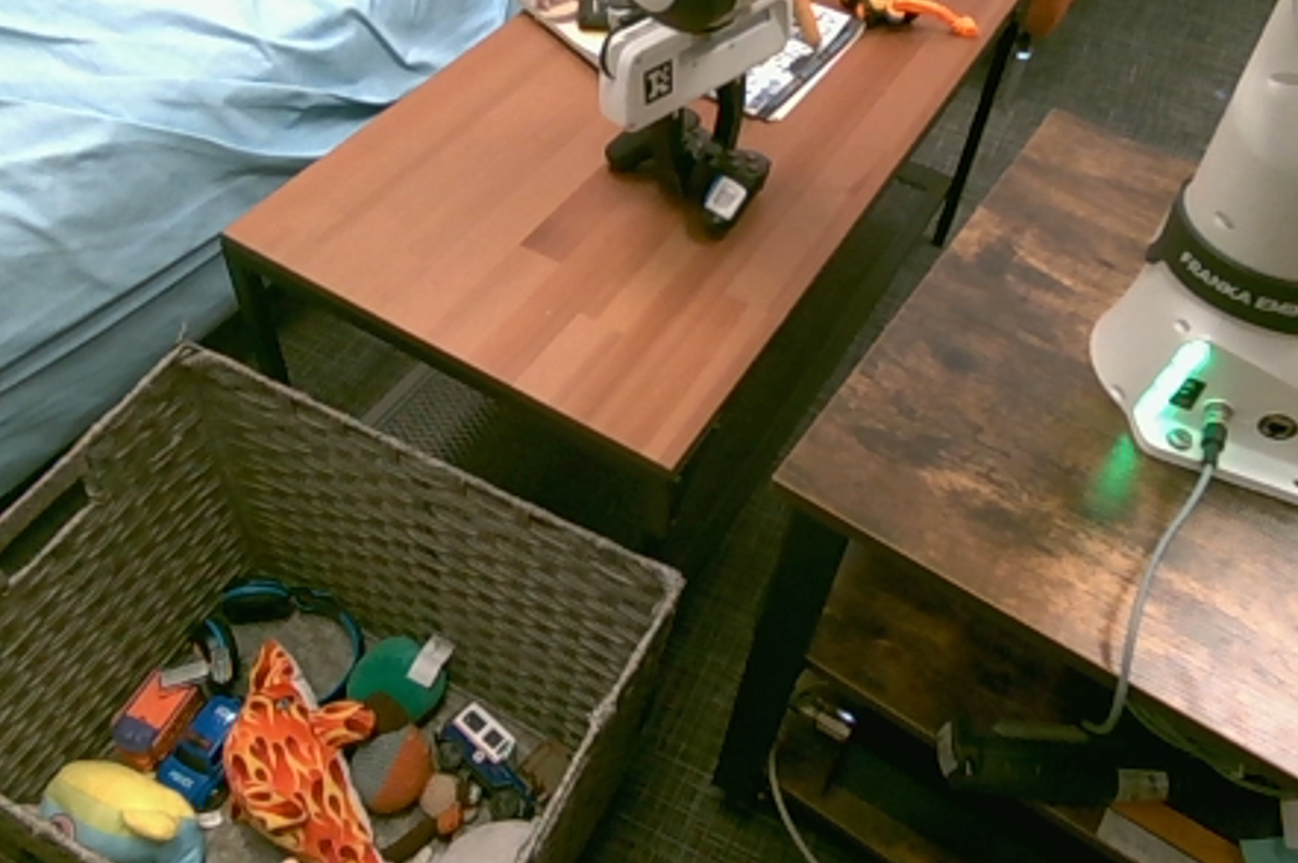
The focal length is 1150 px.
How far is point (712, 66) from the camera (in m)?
0.97
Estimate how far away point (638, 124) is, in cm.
94.3
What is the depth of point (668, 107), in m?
0.96
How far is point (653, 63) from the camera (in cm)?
92.1
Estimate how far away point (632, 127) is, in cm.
94.1
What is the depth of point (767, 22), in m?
0.99
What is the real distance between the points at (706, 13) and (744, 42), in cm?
22.1
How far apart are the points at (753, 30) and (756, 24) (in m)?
0.007
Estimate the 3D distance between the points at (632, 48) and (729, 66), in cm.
11.4
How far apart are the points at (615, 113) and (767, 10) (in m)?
0.17
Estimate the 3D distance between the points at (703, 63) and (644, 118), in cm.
7.2
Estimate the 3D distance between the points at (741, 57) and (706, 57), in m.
0.04
